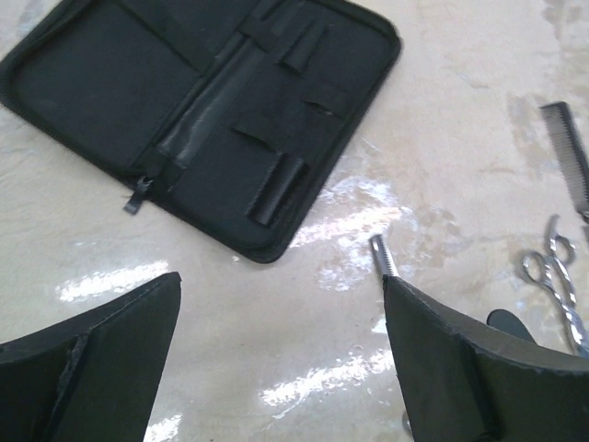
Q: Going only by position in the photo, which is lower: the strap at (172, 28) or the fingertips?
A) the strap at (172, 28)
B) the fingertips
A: B
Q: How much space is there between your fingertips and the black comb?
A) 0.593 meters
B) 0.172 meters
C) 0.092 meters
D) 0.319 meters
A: D
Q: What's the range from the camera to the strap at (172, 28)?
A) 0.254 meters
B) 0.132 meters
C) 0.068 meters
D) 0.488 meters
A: A
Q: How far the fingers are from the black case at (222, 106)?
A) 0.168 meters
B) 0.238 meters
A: A
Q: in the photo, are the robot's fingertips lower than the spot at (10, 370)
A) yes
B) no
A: B
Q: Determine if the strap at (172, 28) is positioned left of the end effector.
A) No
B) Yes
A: B
